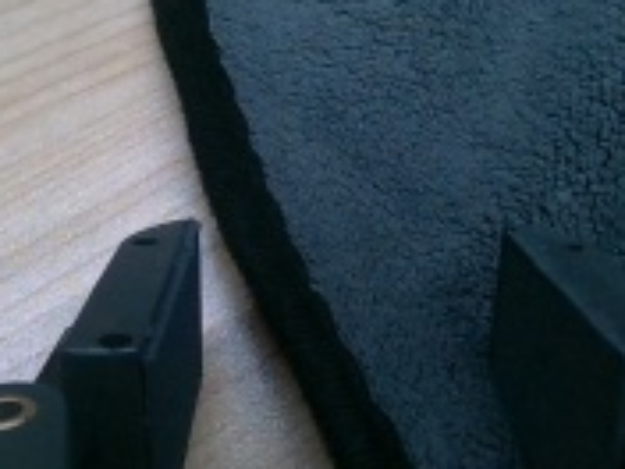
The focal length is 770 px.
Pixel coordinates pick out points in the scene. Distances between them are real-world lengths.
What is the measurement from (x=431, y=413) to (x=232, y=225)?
3.6cm

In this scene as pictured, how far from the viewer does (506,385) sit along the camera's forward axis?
0.094 m

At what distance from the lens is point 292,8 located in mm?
136

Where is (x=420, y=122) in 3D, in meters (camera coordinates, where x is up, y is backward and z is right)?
(0.017, -0.119, 0.016)

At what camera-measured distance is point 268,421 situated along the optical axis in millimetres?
103

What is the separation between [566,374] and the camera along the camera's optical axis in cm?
8.1

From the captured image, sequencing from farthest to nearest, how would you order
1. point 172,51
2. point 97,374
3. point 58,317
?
point 172,51, point 58,317, point 97,374

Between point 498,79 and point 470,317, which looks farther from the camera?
point 498,79

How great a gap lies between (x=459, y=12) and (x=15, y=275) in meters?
0.087

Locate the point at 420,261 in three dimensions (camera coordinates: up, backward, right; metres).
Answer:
(-0.004, -0.104, 0.014)

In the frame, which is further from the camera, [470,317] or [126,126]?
[126,126]

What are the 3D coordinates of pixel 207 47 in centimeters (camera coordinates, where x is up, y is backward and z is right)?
(3.2, -13.0, -1.8)

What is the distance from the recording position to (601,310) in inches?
3.07

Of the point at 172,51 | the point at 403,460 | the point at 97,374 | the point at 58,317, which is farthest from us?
the point at 172,51

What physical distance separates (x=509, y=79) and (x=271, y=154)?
41mm

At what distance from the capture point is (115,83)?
13.6 cm

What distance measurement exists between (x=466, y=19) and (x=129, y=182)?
65mm

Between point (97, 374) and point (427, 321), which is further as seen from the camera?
point (427, 321)

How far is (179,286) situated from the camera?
84 millimetres

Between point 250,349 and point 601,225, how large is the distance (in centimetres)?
5.2

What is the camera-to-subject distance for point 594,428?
7.5 cm

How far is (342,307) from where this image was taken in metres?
0.100
